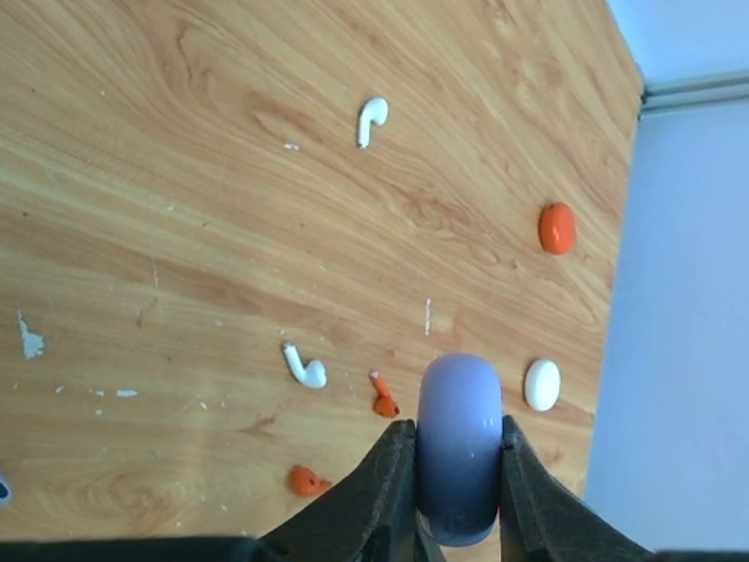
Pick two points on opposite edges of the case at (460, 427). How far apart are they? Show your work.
Real size ≈ 4.6 cm
Edge pixels: (460, 354), (460, 545)
Apparent size = 545 - 354 = 191 px
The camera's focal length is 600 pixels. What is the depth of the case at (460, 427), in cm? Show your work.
Depth = focal length · real size / apparent size = 600 · 4.6 / 191 = 14.5 cm
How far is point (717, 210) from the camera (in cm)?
80.5
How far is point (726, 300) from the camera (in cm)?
78.2
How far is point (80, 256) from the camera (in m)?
0.234
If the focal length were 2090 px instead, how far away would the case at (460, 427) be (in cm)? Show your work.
Depth = focal length · real size / apparent size = 2090 · 4.6 / 191 = 50.3 cm
